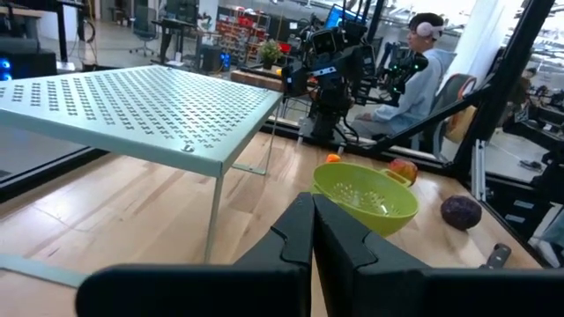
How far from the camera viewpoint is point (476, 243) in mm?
463

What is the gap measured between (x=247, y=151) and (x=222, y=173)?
430 mm

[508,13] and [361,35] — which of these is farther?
[508,13]

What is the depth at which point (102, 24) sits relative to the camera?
13.121 feet

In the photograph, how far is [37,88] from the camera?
0.251 meters

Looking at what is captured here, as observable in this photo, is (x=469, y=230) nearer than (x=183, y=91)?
No

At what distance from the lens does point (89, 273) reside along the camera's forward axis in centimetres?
26.9

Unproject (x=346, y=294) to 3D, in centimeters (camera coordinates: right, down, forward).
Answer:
(1.4, 3.0, 6.5)

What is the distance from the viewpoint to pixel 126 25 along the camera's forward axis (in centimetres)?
396.6

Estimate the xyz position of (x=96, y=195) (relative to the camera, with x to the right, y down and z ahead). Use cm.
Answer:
(-24.8, 4.5, 37.4)

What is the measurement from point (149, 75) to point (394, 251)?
0.413 m

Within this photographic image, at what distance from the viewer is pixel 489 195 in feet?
2.513

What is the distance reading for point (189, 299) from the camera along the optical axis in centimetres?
3.6

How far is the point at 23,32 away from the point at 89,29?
3.038 feet

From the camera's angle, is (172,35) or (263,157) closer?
(263,157)

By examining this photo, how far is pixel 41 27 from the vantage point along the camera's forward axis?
3404mm

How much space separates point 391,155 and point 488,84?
0.922 ft
